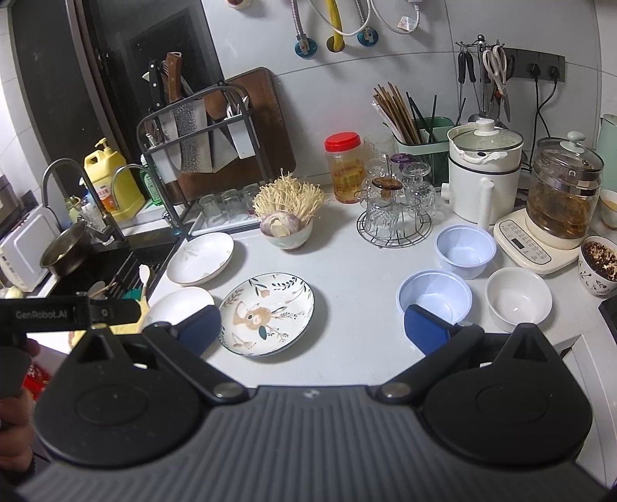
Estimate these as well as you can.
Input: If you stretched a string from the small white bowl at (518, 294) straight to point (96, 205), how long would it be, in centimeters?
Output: It's about 121.7 centimeters.
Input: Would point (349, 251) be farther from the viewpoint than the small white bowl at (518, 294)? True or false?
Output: True
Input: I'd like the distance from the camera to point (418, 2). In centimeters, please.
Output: I'd say 47.8 centimeters.
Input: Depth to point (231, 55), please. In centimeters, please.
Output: I'd estimate 61.9 centimeters.
